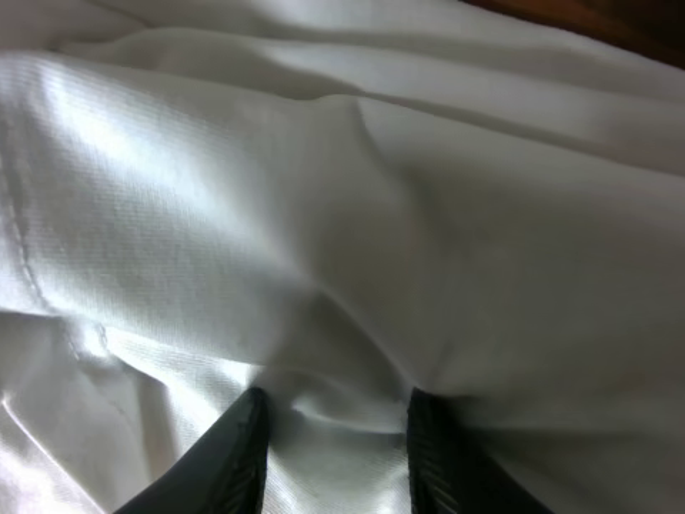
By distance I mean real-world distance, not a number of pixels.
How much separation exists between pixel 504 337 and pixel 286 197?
0.048m

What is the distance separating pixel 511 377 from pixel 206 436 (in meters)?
0.055

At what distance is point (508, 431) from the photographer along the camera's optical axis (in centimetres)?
9.1

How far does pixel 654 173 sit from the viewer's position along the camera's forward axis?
0.262 feet

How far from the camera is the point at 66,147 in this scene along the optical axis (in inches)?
3.80

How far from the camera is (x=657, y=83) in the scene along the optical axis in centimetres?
7.7

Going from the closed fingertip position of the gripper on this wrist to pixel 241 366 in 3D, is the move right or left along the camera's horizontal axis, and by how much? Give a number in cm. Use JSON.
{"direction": "left", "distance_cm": 2.0}

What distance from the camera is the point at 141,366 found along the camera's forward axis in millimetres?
107

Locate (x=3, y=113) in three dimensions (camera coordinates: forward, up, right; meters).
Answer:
(0.099, 0.031, -0.074)

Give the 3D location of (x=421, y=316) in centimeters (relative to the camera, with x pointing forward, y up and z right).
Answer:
(8.8, -1.1, 1.5)

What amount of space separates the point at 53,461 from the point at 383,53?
0.414ft

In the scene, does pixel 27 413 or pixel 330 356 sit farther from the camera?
pixel 27 413

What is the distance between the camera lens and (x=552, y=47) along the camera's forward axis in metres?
0.080

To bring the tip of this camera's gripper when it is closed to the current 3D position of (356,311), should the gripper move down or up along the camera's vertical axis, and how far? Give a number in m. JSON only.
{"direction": "up", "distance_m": 0.024}

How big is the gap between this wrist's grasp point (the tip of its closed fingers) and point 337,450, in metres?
0.010

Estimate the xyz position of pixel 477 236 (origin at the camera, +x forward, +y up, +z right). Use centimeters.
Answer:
(8.6, 0.4, 2.5)

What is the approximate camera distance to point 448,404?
9.1 centimetres

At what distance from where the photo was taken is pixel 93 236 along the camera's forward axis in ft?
0.317

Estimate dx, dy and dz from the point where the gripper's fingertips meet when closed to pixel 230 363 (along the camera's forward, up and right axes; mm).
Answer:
(2, 12, -22)

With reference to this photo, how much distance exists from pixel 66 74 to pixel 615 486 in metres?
0.137

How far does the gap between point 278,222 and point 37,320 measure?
72 millimetres

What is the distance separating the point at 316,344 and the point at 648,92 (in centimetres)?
7.4

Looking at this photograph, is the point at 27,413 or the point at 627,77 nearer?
the point at 627,77

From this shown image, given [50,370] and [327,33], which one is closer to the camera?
[327,33]

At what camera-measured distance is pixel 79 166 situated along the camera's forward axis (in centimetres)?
9.7
